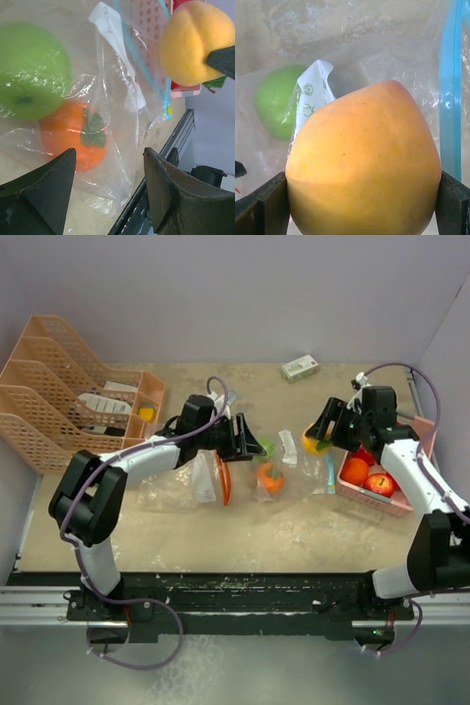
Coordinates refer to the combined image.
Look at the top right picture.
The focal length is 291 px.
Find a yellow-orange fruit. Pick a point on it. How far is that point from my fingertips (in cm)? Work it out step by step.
Where the fingertips would meet: at (363, 177), depth ≈ 15.0 cm
Yellow-orange fruit: at (364, 168), depth ≈ 11.4 cm
Ahead = object depth - fingertip depth = 11.4 - 15.0 = -3.6 cm
Right of the fingertips ≈ 0.1 cm
Down from the fingertips ≈ -0.7 cm
Total distance = √(ahead² + right² + down²) = √((-3.6)² + 0.1² + (-0.7)²) = 3.7 cm
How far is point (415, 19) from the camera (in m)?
0.271
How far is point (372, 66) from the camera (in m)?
0.300
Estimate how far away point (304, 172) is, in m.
0.121
